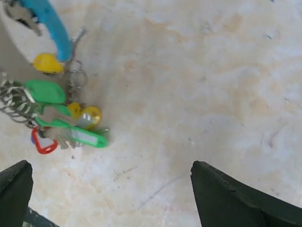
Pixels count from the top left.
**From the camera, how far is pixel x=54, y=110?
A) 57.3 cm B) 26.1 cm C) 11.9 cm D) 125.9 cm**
B) 26.1 cm

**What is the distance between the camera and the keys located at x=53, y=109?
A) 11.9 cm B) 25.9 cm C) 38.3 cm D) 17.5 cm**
B) 25.9 cm

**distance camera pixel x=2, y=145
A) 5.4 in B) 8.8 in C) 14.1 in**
C) 14.1 in

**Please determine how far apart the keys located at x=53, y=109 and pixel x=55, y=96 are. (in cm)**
1.3 cm.

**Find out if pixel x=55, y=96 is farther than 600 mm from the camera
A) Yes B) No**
B) No

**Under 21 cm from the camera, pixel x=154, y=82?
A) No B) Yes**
A) No

